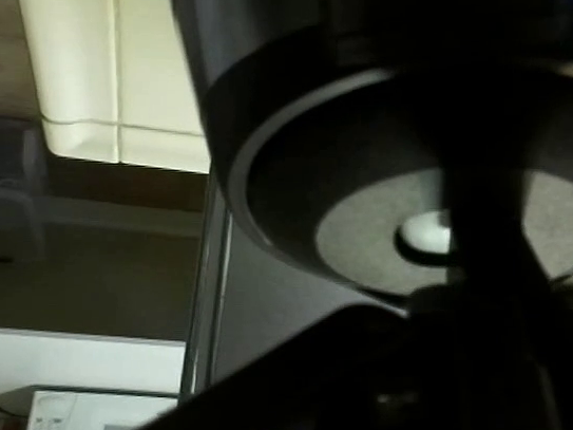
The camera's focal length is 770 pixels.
[request] Estimate the distance from the camera to the surface at (x=84, y=338).
[reply] 167.5 cm
[request] Estimate the distance from the camera to the surface at (x=433, y=151).
[reply] 14.0 cm
[request] Estimate the distance from the camera to the surface at (x=116, y=92).
[reply] 50.7 cm
[request] Estimate the distance from the camera to the surface at (x=111, y=215).
[reply] 262.8 cm
[request] Estimate the distance from the camera to the surface at (x=149, y=122).
[reply] 53.5 cm
[request] Estimate the distance from the camera to the surface at (x=165, y=293).
[reply] 261.0 cm
